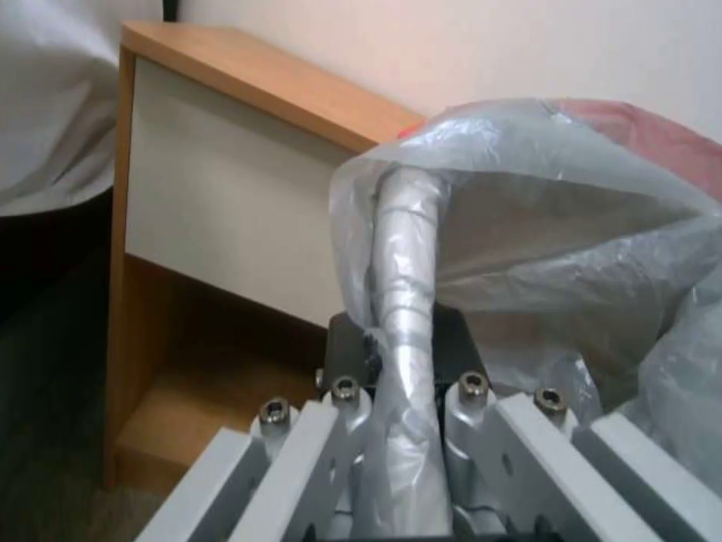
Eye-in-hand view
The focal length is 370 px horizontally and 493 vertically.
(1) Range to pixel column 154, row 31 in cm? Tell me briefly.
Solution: Looks like 33.7 cm.
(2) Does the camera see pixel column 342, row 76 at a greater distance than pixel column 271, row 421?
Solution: Yep
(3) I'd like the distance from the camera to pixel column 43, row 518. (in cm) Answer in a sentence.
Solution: I'd estimate 44.9 cm.
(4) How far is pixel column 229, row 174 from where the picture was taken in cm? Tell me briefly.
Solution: Looks like 35.7 cm.
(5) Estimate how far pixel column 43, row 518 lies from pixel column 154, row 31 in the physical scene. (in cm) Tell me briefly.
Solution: Around 44.9 cm.
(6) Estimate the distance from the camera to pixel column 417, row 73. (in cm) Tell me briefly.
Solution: About 63.5 cm from the camera.
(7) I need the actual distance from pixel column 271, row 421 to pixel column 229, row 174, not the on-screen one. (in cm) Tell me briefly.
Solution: Around 29.6 cm, point to point.
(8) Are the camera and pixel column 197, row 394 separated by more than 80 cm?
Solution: Nope
